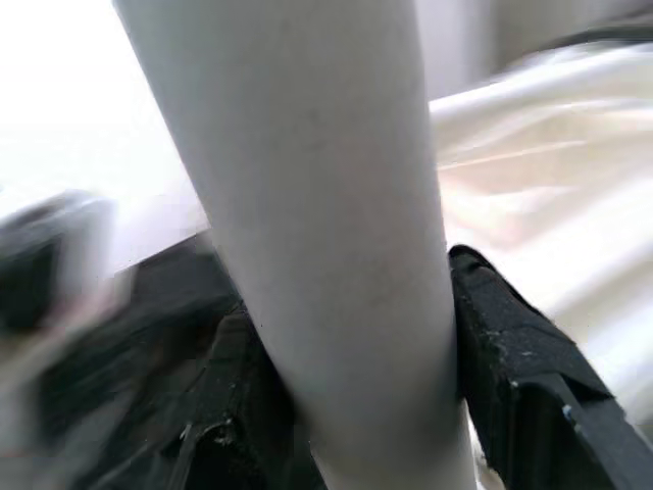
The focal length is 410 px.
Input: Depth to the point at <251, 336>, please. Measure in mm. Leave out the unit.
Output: 70
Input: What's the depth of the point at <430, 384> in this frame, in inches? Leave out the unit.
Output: 2.7
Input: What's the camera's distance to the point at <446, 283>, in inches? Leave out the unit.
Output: 2.6
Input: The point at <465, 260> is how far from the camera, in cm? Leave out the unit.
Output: 7.8
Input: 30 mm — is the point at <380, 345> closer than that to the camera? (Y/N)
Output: N.
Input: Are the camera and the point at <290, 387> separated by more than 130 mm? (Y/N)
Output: N.
